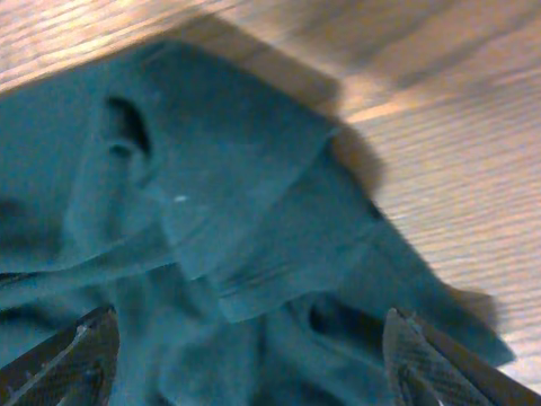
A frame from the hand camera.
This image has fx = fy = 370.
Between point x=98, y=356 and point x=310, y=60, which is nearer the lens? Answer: point x=98, y=356
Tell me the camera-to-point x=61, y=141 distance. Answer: ~224 mm
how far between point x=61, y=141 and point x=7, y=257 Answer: ~88 mm
